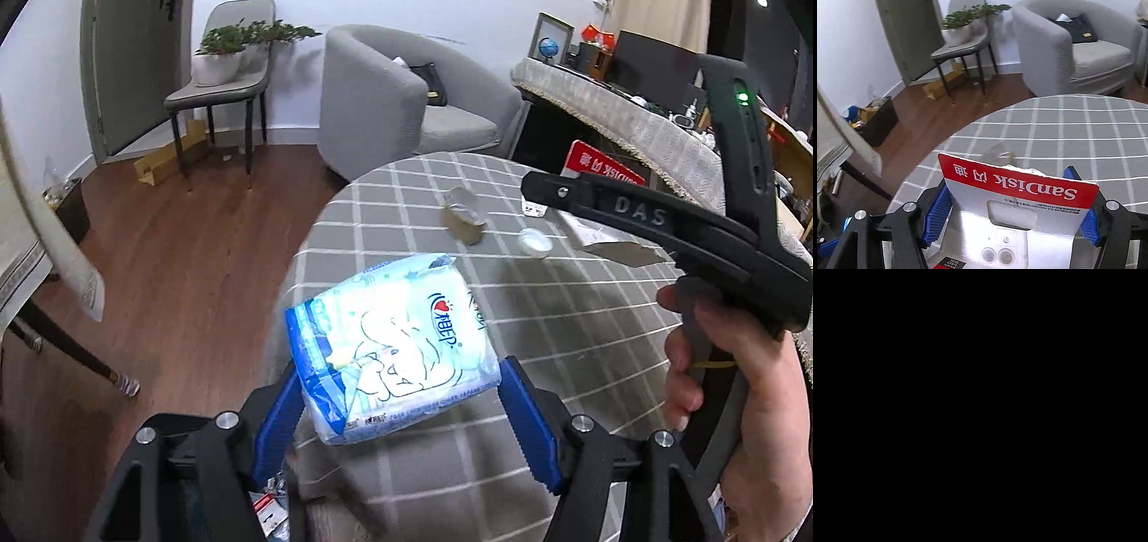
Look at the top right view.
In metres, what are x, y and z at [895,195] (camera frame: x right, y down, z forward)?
(-0.123, 0.086, 0.229)

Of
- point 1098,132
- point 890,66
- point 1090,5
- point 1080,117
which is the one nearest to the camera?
point 1098,132

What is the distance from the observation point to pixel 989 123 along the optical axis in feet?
0.95

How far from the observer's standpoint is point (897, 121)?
5.076 feet

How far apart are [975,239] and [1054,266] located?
0.05m

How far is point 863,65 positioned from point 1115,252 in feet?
7.30

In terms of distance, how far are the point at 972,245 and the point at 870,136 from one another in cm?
147.7

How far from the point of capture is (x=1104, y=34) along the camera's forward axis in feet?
2.81

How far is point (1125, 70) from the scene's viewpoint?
784 millimetres

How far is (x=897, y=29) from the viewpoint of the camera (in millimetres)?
1874

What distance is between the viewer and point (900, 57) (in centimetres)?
205.5

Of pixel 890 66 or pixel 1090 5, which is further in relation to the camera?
pixel 890 66

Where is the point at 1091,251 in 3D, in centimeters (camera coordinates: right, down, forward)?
(8.9, 10.7, 11.6)

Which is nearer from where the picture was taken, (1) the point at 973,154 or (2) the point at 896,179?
(1) the point at 973,154

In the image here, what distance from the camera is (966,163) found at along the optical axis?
8.2 cm

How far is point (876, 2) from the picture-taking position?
4.912 feet

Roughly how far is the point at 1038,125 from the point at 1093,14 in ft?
3.85

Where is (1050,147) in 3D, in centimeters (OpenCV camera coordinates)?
(8.6, 1.7, 22.1)

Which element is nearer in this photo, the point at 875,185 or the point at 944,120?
the point at 875,185

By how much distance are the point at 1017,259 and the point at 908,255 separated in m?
0.06

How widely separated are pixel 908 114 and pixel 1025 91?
3.474 feet

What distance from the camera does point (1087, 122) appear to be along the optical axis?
232 mm

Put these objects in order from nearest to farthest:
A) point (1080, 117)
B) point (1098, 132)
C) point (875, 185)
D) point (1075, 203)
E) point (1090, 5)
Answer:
1. point (1075, 203)
2. point (1098, 132)
3. point (1080, 117)
4. point (875, 185)
5. point (1090, 5)
